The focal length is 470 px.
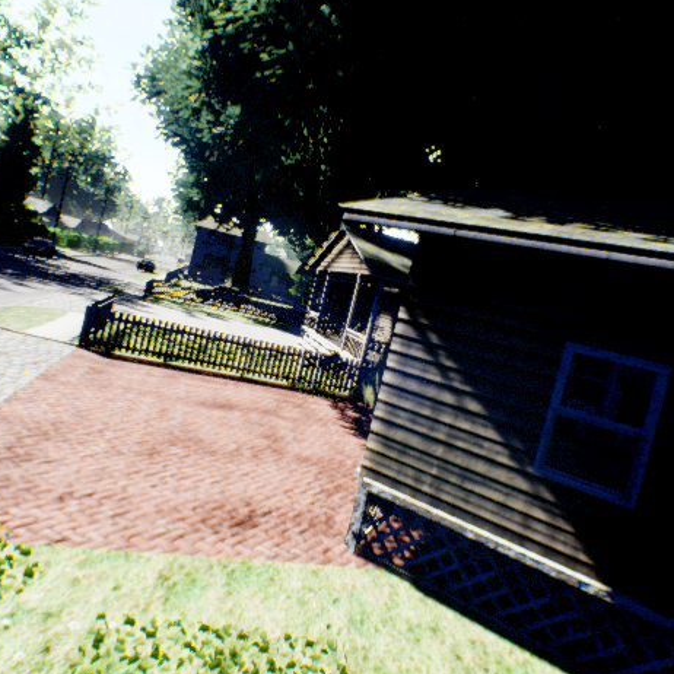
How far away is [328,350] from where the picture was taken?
2168 cm

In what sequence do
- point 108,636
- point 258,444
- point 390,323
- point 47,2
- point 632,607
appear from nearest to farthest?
1. point 108,636
2. point 632,607
3. point 258,444
4. point 390,323
5. point 47,2

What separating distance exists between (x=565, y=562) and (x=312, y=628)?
9.52 ft

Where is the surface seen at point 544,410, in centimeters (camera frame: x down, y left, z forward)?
(85, -245, 562)

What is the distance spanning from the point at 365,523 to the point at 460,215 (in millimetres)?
4354

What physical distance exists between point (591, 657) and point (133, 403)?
9086 millimetres

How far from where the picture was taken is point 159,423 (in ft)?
31.5

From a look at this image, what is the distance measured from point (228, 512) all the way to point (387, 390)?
2.92 meters

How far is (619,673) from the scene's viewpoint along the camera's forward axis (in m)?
5.33

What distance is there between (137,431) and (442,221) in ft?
23.2

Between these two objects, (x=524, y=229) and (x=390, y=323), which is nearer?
(x=524, y=229)

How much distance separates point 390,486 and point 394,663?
1.99 m

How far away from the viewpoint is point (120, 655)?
410cm

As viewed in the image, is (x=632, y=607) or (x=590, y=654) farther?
(x=590, y=654)

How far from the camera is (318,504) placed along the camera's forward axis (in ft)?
26.0

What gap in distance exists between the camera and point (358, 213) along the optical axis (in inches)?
213

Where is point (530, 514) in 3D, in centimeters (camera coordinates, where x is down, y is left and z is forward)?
(206, -227, 568)

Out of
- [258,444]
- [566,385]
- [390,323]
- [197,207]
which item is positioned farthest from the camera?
[197,207]

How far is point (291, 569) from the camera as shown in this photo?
5.99 metres

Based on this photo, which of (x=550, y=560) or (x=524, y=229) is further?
(x=550, y=560)

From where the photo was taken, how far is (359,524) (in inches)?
263

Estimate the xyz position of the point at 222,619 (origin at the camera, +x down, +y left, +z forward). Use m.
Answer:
(2.83, 1.16, 4.89)

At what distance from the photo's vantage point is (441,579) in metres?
6.67
